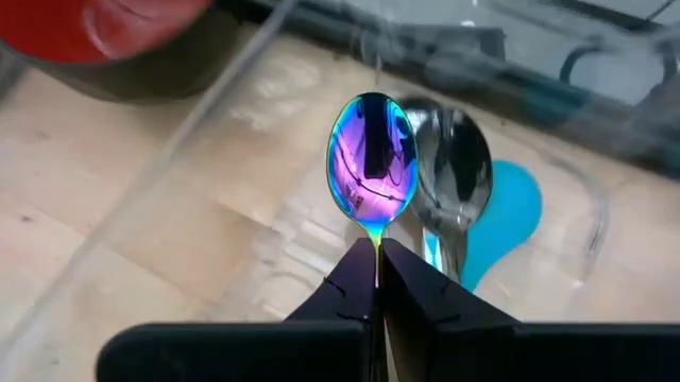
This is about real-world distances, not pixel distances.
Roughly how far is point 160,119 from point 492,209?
0.620 feet

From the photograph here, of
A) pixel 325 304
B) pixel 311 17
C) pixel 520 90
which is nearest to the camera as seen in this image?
pixel 325 304

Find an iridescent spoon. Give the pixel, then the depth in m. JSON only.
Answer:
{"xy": [372, 159], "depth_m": 0.108}

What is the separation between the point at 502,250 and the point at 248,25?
0.197m

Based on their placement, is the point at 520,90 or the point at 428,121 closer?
the point at 428,121

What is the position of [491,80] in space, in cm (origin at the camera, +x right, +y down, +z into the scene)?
(8.0, -6.0, 18.2)

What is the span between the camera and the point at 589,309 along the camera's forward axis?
0.157 meters

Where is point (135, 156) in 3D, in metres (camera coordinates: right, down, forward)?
(-0.118, -0.021, 0.196)

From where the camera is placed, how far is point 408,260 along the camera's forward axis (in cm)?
8.7

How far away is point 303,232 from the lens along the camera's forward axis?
177 millimetres

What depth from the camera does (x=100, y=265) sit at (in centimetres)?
17.7

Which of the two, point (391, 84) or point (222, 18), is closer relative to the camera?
point (222, 18)

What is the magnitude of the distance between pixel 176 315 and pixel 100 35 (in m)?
0.151

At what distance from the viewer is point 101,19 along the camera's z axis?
0.593 ft

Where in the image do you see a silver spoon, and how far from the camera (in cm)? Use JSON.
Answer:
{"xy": [457, 171], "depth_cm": 15.0}

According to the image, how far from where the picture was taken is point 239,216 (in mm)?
181

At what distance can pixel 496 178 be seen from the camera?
0.163m

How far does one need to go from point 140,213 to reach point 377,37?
0.536 feet

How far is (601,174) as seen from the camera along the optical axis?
0.177 m
